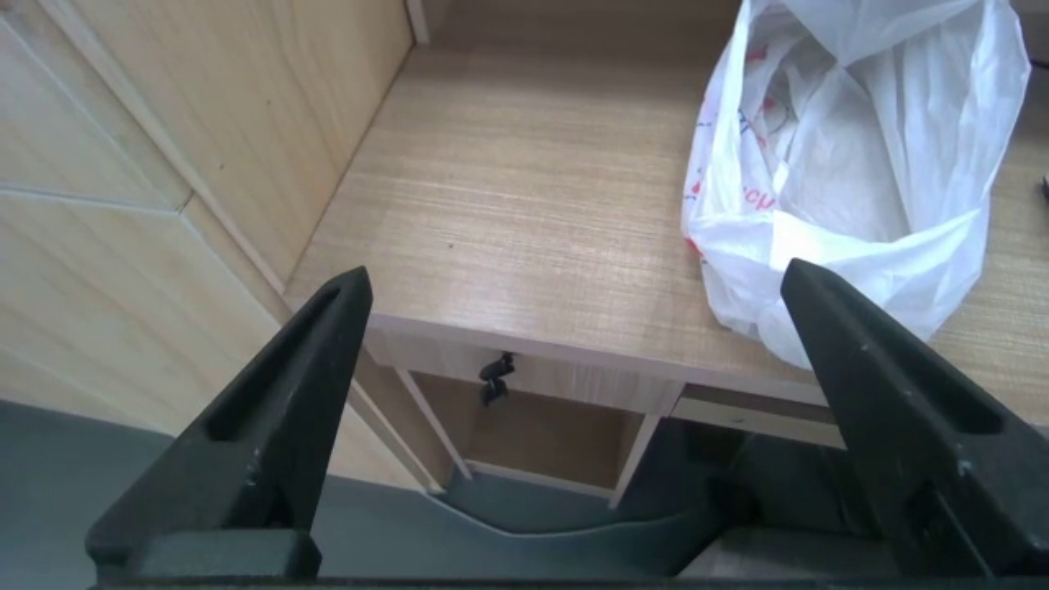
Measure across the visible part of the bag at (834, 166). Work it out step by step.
Physical span ≈ 18.2 cm
Endpoints: (695, 132), (989, 205)
Span in pixels = √((989 − 695)² + (205 − 132)²) = 303 px
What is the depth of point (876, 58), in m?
0.461
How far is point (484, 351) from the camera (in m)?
0.437
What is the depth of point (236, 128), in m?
0.335
